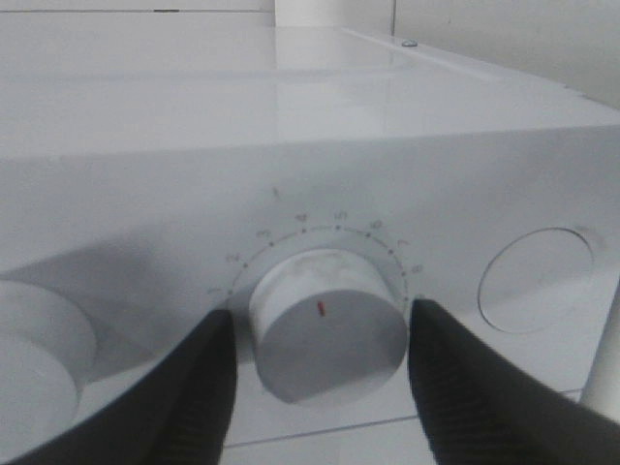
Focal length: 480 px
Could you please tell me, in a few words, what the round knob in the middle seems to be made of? White plastic
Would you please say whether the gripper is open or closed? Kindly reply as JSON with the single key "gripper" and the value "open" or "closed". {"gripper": "open"}
What distance separates the markings at column 339, row 227 from the camera? Roughly is fine. 12 cm
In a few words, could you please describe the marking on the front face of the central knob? A short, reddish line near the top
Compare the depth of the point at column 546, row 218 and the point at column 522, row 93. Which is farther? the point at column 522, row 93
Report the point-to-point distance between the point at column 258, row 371 and the markings at column 339, row 227. Roughly is fine. 4 cm
